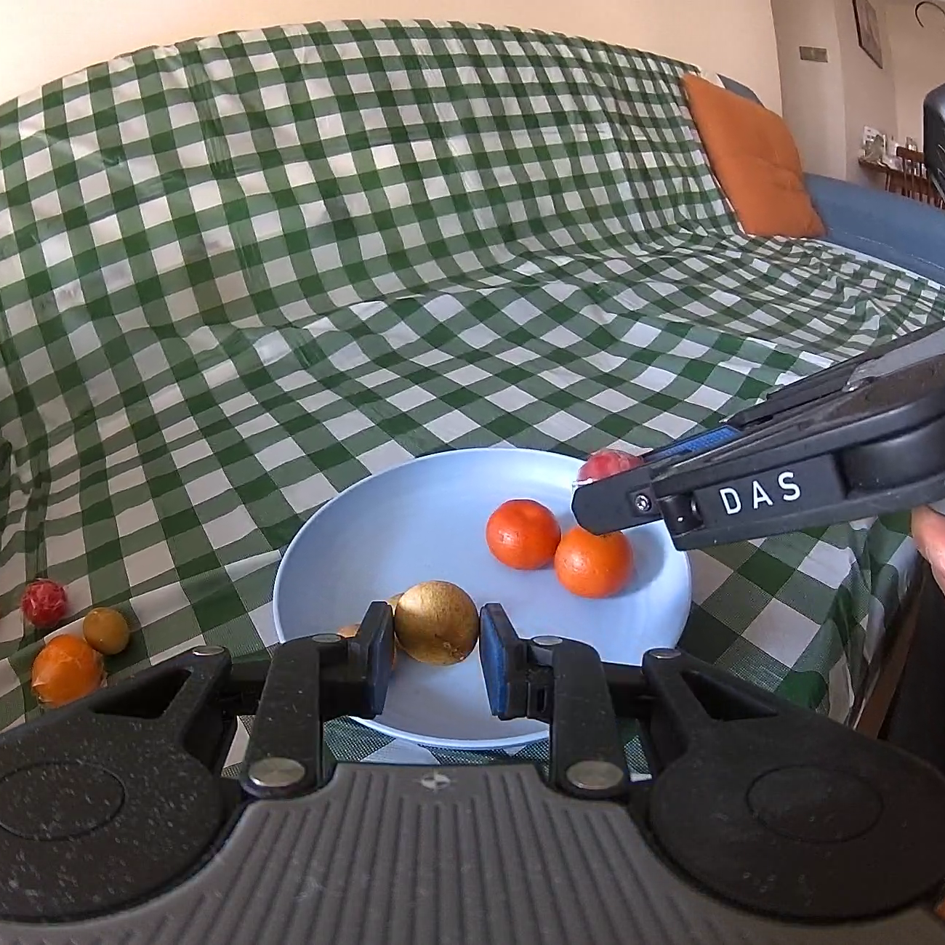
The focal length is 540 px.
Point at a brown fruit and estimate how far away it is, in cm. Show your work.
Location: (436, 618)
Endpoints: (436, 581), (436, 664)
Size in the image = 664 − 581 = 83 px
True size ≈ 2.4 cm
Depth = focal length × true size / size in the image = 540 × 2.4 / 83 = 15.6 cm
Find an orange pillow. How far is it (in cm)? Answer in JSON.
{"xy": [754, 158], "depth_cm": 90.7}
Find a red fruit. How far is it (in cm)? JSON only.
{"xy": [44, 602], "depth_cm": 25.2}
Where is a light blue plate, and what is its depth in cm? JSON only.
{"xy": [411, 523], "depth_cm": 31.1}
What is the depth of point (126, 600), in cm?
26.6
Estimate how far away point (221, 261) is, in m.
0.534
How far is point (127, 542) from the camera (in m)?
0.325
